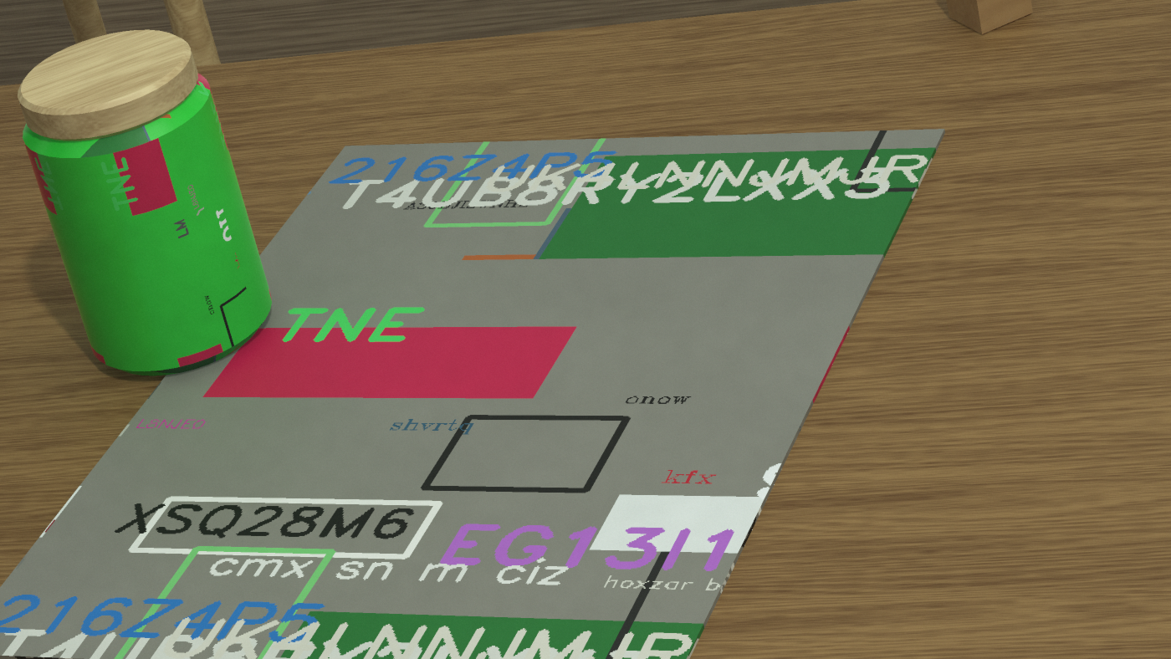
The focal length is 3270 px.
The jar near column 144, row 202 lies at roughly 4ft from the camera.
